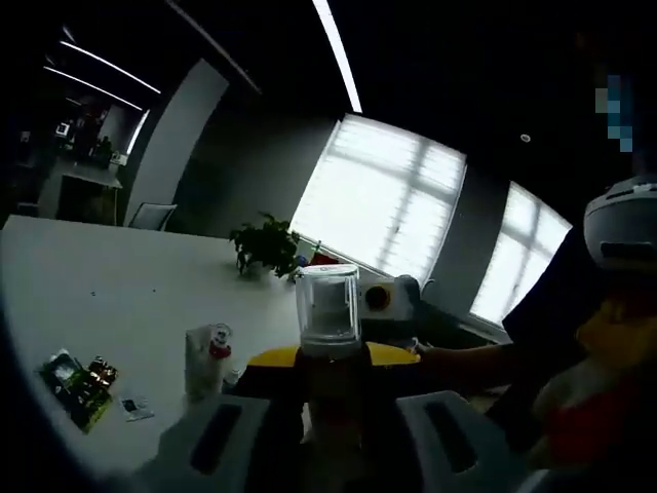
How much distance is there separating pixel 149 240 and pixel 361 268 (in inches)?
85.99

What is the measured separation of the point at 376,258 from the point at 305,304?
8.186 ft

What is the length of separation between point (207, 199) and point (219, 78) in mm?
1891

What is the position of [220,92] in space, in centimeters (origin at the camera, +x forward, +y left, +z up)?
(222.6, 162.2, 219.4)

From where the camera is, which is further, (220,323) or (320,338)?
(220,323)

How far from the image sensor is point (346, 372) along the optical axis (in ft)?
0.314

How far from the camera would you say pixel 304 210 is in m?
2.746

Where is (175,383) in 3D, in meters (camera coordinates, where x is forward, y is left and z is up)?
(0.278, 0.315, -0.275)

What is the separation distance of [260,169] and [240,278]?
2.245 metres

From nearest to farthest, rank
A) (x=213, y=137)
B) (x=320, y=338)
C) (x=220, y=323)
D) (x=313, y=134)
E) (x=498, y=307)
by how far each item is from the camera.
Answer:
(x=320, y=338)
(x=220, y=323)
(x=498, y=307)
(x=313, y=134)
(x=213, y=137)

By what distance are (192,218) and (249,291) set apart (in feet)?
9.514

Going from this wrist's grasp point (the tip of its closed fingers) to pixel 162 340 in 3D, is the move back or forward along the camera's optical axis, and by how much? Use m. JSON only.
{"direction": "forward", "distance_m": 0.239}

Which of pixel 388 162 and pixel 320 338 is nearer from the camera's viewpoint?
pixel 320 338

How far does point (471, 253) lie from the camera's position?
2183 mm

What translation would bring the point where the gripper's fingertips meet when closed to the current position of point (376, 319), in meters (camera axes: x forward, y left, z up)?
(0.089, -0.047, -0.026)

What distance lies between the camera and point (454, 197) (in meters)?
2.321

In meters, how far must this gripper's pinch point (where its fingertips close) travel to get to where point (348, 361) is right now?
0.031

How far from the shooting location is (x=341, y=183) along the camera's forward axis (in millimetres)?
2651

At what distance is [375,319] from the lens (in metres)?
0.213

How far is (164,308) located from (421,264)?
2456 millimetres

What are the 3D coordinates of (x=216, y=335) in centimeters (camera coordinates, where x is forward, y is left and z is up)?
(30.3, 19.5, -15.0)

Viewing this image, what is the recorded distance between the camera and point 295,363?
0.092m

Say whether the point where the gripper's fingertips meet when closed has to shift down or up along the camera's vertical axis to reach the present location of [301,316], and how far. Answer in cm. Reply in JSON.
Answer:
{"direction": "up", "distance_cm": 1.8}

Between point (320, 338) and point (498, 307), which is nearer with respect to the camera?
point (320, 338)

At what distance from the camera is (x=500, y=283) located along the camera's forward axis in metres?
2.059

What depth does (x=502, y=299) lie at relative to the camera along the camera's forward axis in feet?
6.681

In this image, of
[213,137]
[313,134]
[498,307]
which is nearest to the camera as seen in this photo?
[498,307]
